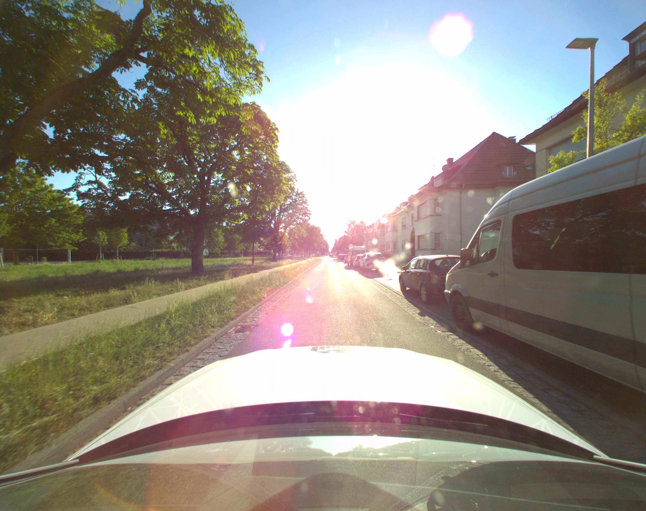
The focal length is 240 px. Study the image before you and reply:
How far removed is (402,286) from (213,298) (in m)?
7.06

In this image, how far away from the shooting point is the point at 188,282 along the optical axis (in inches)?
439

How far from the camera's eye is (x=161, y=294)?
8.62 meters

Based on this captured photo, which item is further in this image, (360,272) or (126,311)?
(360,272)

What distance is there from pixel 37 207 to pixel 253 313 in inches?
1548

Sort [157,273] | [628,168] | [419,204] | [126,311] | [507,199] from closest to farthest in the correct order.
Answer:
[628,168]
[507,199]
[126,311]
[157,273]
[419,204]

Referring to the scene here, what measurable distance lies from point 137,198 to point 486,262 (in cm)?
1875

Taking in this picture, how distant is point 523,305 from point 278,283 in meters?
9.38

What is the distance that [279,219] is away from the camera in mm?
30624

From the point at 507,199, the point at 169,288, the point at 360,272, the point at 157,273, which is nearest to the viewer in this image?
the point at 507,199

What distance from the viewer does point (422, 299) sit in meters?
7.74

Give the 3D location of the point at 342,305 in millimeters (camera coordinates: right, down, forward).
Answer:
(453, 1509, 7253)

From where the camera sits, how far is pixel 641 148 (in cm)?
213

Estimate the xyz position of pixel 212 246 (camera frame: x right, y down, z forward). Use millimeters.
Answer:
(-29216, -1778, 61581)

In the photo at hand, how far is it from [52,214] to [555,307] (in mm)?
40317

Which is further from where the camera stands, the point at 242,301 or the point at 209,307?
the point at 242,301

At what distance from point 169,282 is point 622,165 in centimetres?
1308

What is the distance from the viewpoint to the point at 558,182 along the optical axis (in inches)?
114

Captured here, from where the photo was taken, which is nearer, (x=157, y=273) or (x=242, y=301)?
(x=242, y=301)

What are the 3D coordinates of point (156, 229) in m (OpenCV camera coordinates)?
(-11.20, -1.60, 15.81)

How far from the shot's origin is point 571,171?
2761mm

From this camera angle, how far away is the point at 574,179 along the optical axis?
106 inches

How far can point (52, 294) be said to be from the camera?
666cm
